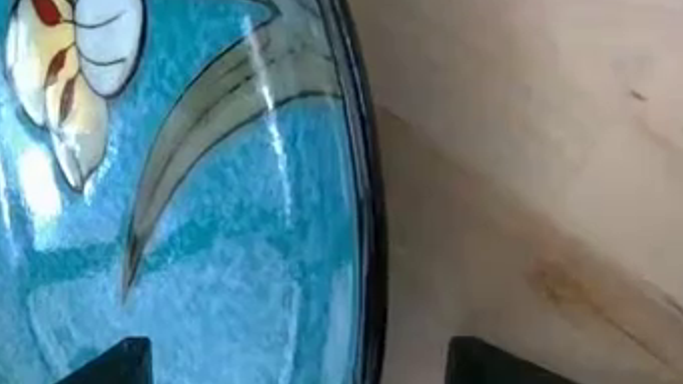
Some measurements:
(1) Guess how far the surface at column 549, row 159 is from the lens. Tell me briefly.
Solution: The surface at column 549, row 159 sits about 3.9 in away.
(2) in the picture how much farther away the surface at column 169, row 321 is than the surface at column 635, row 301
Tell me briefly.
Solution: Around 2.4 in, I think.
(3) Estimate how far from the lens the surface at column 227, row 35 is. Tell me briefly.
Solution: Close to 5.0 in.
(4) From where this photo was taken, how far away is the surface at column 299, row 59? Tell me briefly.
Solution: Approximately 4.6 in.
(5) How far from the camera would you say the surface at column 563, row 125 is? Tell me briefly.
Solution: Estimated at 3.9 in.
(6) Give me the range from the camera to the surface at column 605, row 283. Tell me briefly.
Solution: About 3.8 in.
